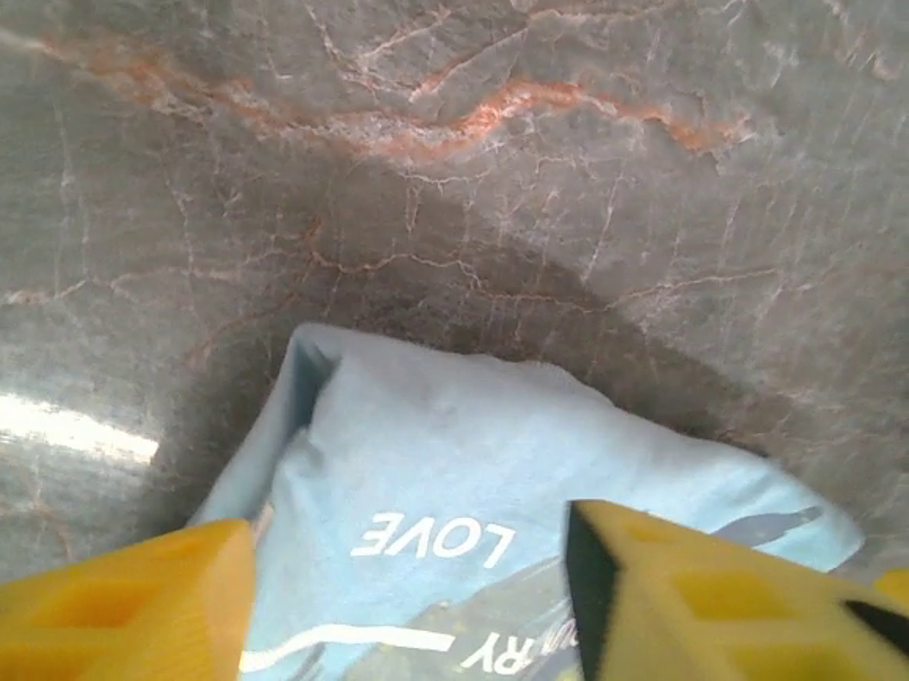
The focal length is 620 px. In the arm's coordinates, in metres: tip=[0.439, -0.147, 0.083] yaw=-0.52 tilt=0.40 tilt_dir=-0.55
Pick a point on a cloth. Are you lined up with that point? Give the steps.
Cloth: pixel (404, 476)
Going straight down, the gripper lands at: (336, 404)
Offset right in the picture: about 0.013 m
Offset up in the picture: about -0.021 m
Picture right, in the arm's axes = (cos(yaw), sin(yaw)) = (cos(-0.52), sin(-0.52)) = (0.868, -0.497)
Picture up, in the arm's axes = (-sin(yaw), cos(yaw)) = (0.497, 0.868)
Move = offset right * picture right + offset up * picture up = 0.013 * (0.868, -0.497) + (-0.021) * (0.497, 0.868) = (0.001, -0.025) m
Target = tip + move = (0.439, -0.147) + (0.001, -0.025) = (0.440, -0.172) m
Length of the move = sqrt(0.001^2 + (-0.025)^2) = 0.025 m
Lined up (within 0.02 m)? 0.025 >= 0.02, so no
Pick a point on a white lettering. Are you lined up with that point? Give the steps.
White lettering: pixel (443, 551)
Going straight down, the gripper lands at: (336, 404)
Offset right in the picture: about 0.023 m
Offset up in the picture: about -0.050 m
Picture right, in the arm's axes = (cos(yaw), sin(yaw)) = (cos(-0.52), sin(-0.52)) = (0.868, -0.497)
Picture up, in the arm's axes = (-sin(yaw), cos(yaw)) = (0.497, 0.868)
Move = offset right * picture right + offset up * picture up = 0.023 * (0.868, -0.497) + (-0.050) * (0.497, 0.868) = (-0.005, -0.055) m
Target = tip + move = (0.439, -0.147) + (-0.005, -0.055) = (0.434, -0.202) m
Length of the move = sqrt((-0.005)^2 + (-0.055)^2) = 0.055 m
Lined up (within 0.02 m)? 0.055 >= 0.02, so no
